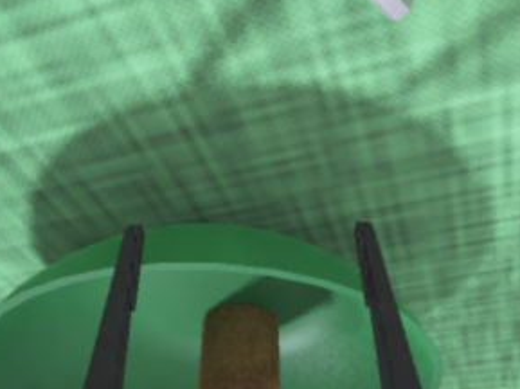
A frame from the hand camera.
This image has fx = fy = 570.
How far are the gripper fingertips from the cylinder? (Unit: centimeters) Number only.

8.4

Do we move right or left to line up with the bowl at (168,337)?

left

What's the left-right separation from the fingertips to the point at (141,366)? (Unit: centimeters) Number only. Count right as positive.

-4.6

